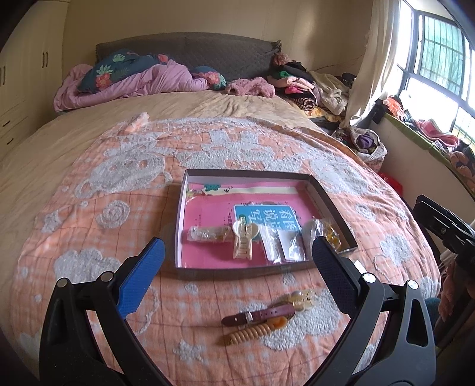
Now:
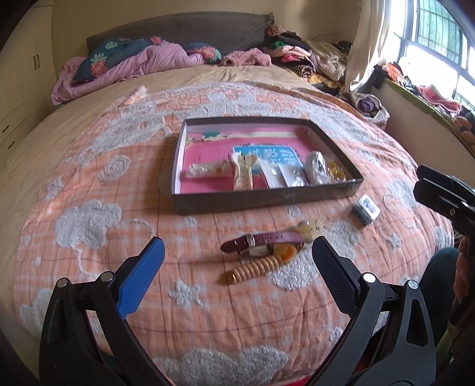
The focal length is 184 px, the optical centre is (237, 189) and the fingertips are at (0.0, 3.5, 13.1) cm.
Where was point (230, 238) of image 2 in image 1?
[229, 308]
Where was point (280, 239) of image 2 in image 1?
[274, 314]
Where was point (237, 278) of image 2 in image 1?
[233, 341]
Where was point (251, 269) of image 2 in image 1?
[246, 334]
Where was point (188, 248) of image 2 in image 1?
[190, 314]
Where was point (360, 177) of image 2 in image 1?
[355, 245]
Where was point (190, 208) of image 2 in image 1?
[191, 276]
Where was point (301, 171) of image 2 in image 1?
[298, 237]
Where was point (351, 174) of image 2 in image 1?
[347, 241]
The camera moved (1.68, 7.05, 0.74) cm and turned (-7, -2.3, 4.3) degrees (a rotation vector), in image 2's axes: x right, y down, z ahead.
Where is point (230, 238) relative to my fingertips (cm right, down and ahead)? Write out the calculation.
Match in image 1: (229, 308)
Lens distortion: too large to triangulate
Estimated depth ≈ 22.0 cm
Right of the camera = (x - centre x) · depth / focal length = (230 - 237) · 22.0 / 184 = -0.8 cm
Down from the camera = (y - centre y) · depth / focal length = (238 - 189) · 22.0 / 184 = 5.9 cm
From the fingertips = (right, down, depth) - fingertips = (-0.8, 5.9, 22.0) - (0.0, 3.5, 13.1) = (-0.8, 2.4, 8.9) cm
Is that point where the fingertips would close? no
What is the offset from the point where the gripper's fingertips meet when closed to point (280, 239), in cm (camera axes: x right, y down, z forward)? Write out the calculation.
Match in image 1: (274, 314)
Lens distortion: too large to triangulate
Estimated depth ≈ 18.8 cm
Right of the camera ≈ 4.6 cm
Down from the camera ≈ 5.4 cm
From the fingertips = (right, down, depth) - fingertips = (4.6, 5.4, 18.8) - (0.0, 3.5, 13.1) = (4.6, 1.9, 5.7) cm
Is that point where the fingertips would close? no
